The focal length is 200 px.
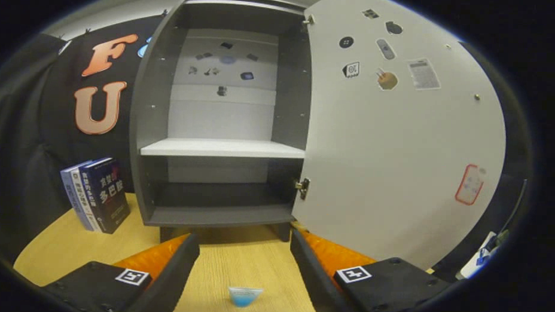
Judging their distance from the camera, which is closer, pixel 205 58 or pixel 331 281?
pixel 331 281

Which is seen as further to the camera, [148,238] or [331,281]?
[148,238]

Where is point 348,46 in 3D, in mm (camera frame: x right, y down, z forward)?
(154, -251, 316)

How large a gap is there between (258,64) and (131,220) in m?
0.806

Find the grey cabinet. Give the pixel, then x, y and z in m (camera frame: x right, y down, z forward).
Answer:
(222, 121), at (-0.183, -0.140, 0.642)

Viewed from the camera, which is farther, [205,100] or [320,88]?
[205,100]

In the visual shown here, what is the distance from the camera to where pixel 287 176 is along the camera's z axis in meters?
0.636

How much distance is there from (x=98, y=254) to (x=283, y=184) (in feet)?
2.133

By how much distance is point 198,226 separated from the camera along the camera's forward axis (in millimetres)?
454

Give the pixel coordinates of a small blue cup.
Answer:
[244,295]

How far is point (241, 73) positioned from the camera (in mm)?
645

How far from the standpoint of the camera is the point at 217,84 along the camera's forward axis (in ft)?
2.030

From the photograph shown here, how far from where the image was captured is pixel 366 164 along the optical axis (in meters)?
0.315

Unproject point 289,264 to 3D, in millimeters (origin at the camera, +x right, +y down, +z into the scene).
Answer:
(46, 340, 464)

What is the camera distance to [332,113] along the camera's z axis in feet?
1.300

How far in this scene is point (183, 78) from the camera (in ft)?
1.872

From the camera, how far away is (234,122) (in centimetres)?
65.8

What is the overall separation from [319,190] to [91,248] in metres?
0.659

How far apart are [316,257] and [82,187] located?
1.855 ft
